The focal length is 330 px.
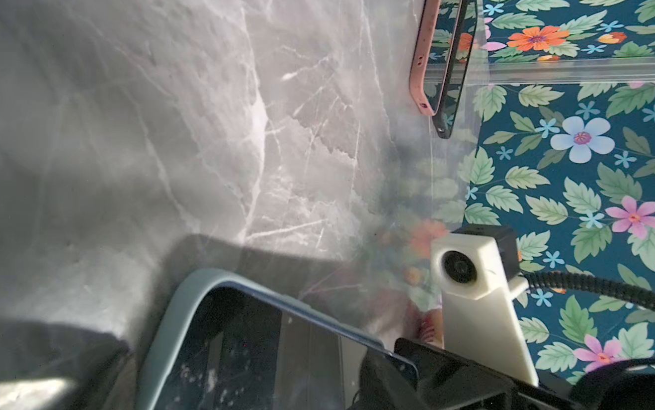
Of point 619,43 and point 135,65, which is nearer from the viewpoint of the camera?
point 135,65

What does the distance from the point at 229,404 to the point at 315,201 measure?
0.098 metres

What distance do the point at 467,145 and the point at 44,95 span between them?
2.275 feet

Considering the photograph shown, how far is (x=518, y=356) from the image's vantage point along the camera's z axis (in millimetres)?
225

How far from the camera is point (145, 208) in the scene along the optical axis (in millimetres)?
86

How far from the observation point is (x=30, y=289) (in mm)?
63

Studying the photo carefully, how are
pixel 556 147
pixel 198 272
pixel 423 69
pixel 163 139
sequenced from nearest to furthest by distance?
pixel 163 139 → pixel 198 272 → pixel 423 69 → pixel 556 147

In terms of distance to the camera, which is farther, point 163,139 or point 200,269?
point 200,269

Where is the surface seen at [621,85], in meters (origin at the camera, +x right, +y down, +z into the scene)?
(0.546, -0.220, 0.769)

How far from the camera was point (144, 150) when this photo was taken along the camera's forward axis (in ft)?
0.271

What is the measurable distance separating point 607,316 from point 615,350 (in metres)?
0.053

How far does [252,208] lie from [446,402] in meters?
0.154

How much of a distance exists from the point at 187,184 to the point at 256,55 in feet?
0.173

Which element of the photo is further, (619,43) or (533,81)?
(533,81)

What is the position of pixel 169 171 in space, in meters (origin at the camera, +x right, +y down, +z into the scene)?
(-0.047, -0.009, 0.092)

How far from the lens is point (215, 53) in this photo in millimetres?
100

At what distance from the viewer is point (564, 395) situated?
0.225 metres

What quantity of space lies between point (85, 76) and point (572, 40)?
0.848 m

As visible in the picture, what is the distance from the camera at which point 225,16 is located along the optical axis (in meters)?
0.100

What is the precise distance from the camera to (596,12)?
62.6 centimetres

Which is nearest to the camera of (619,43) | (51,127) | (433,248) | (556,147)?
(51,127)

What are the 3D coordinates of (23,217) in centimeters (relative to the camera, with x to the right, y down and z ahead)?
(-6.5, 0.3, 5.9)

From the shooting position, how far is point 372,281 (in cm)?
29.3
